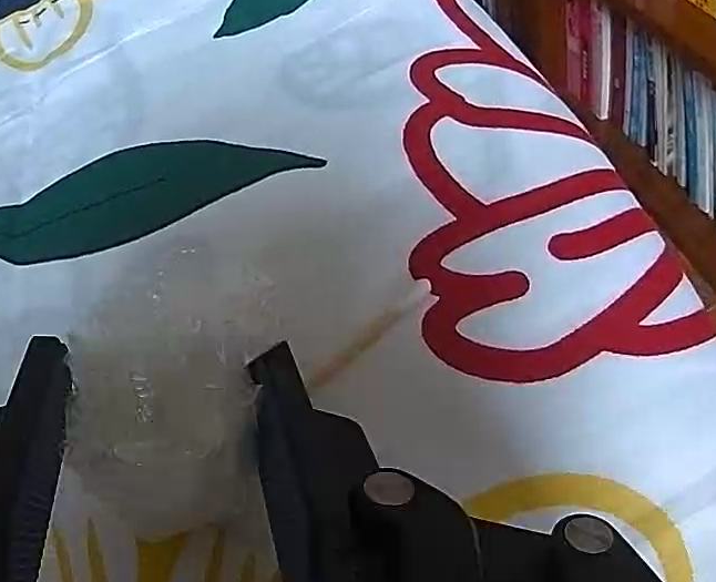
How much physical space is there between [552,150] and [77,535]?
0.462 feet

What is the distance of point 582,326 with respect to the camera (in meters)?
0.14

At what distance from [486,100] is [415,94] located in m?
0.02

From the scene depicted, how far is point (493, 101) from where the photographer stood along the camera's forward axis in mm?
179

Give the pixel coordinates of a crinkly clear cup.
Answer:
(165, 384)

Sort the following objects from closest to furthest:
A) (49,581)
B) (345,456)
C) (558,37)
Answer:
(345,456)
(49,581)
(558,37)

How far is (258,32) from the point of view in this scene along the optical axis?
0.715 ft

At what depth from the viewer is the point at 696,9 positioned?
75.1 centimetres

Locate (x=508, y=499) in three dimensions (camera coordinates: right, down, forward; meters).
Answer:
(0.029, 0.039, 0.122)

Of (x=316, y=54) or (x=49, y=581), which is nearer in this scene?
(x=49, y=581)

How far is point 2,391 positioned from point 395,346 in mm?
94

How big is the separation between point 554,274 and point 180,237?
0.09 m

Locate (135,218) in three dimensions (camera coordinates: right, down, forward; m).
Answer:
(-0.060, -0.019, 0.177)

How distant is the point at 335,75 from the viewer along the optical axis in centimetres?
19.7

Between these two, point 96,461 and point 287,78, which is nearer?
point 96,461

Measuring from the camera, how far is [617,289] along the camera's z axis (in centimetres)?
14.2

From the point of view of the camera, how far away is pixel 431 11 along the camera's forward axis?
0.21 m

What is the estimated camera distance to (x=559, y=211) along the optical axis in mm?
155
